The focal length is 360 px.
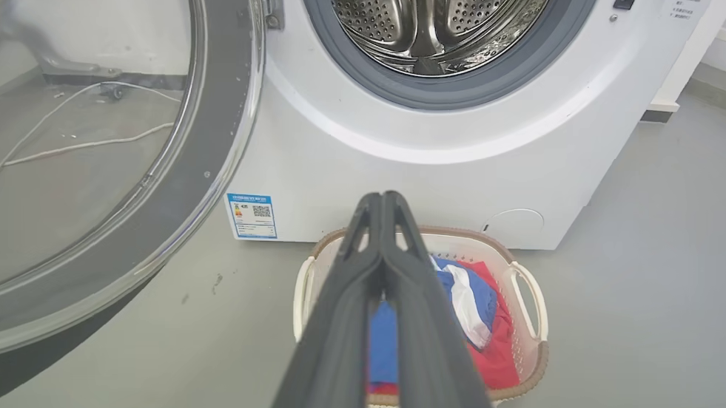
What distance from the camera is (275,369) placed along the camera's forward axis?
1.814ft

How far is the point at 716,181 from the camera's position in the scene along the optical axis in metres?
0.91

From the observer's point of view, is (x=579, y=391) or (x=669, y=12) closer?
(x=669, y=12)

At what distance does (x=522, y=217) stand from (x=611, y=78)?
27.1cm

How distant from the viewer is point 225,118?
1.075 ft

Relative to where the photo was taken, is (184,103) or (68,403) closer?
(184,103)

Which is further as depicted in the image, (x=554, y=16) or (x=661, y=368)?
(x=661, y=368)

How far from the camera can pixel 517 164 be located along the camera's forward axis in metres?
0.53

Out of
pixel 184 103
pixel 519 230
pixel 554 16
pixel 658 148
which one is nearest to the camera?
pixel 184 103

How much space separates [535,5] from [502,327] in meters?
0.43

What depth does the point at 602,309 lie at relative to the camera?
63.6 centimetres

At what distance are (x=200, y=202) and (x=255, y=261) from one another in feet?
1.24

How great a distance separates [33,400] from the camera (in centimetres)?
51.9

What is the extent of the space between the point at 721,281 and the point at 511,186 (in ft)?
1.82

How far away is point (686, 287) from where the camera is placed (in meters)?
0.67

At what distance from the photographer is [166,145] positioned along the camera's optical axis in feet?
1.06

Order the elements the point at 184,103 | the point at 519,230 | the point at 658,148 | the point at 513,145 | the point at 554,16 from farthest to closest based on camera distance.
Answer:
the point at 658,148 > the point at 519,230 > the point at 513,145 > the point at 554,16 > the point at 184,103

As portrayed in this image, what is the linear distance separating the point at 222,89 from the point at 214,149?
0.05 m

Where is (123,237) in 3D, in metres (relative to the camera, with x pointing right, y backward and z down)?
(-0.184, -0.297, 0.026)

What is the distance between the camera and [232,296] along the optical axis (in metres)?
0.64

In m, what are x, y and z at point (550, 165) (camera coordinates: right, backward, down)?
(0.291, -0.535, -0.059)

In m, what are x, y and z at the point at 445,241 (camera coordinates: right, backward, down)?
(0.129, -0.565, 0.059)

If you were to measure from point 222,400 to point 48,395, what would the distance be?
0.24m
